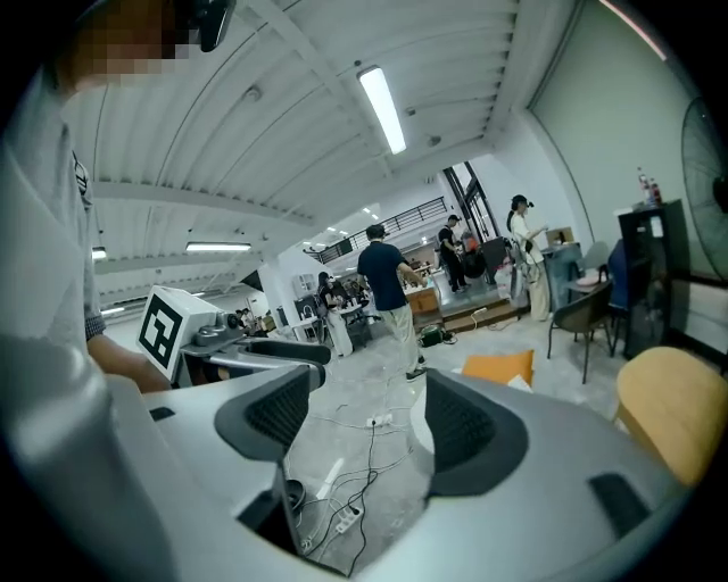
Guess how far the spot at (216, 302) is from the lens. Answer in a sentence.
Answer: The depth is 393 centimetres.
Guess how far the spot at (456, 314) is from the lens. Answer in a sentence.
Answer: The depth is 252 centimetres.
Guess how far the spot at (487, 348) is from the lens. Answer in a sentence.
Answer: The depth is 163 centimetres.
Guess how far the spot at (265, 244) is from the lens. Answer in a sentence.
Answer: The depth is 368 centimetres.
